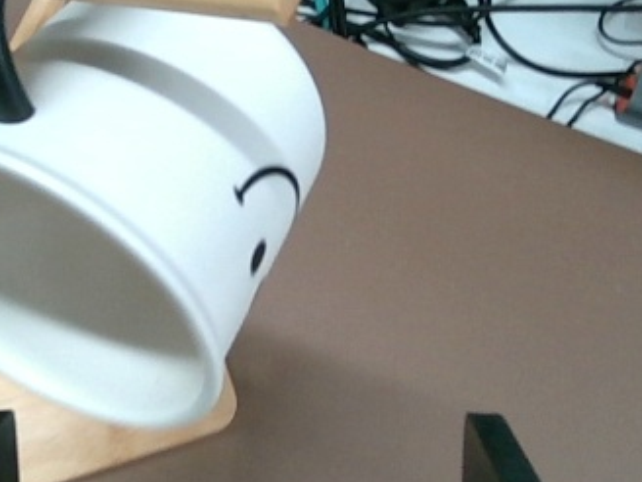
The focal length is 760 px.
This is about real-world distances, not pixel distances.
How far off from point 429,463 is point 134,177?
0.331 meters

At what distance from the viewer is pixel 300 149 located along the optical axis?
19.6 cm

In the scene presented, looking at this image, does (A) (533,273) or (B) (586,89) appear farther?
(B) (586,89)

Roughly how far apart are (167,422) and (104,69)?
0.092m

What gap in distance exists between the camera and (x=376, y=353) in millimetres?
457

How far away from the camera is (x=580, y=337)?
0.484 meters

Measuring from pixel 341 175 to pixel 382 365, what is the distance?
0.125m

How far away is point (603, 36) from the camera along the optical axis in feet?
1.967

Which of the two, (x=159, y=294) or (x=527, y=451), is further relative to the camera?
(x=527, y=451)

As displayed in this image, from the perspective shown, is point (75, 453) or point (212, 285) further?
point (75, 453)

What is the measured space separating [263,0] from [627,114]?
50.3cm

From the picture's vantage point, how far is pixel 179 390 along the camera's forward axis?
19.5cm

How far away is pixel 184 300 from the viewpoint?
158 millimetres

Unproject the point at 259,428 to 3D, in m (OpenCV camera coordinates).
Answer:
(-0.035, 0.102, 0.430)

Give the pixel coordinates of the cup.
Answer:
(96, 247)

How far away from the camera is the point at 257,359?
1.455 ft

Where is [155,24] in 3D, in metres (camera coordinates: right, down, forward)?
(-0.039, -0.051, 0.174)

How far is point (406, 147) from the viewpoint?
0.515m
